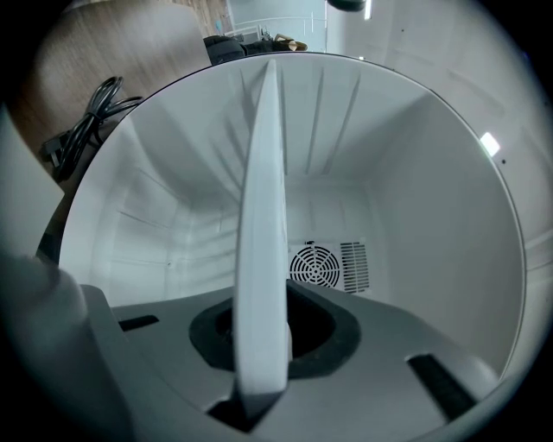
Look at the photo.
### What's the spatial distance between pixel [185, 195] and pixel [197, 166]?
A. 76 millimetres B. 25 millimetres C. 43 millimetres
A

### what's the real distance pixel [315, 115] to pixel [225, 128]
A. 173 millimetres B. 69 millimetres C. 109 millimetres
C

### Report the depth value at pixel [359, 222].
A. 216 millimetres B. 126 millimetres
A

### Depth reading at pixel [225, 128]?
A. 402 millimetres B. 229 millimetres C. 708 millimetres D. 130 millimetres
D

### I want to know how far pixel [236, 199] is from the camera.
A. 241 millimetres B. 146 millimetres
A

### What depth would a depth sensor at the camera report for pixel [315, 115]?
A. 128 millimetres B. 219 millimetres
A

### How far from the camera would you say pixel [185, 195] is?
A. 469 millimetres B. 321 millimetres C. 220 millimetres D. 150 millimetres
C

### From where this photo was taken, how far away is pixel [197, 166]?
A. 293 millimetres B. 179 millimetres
B

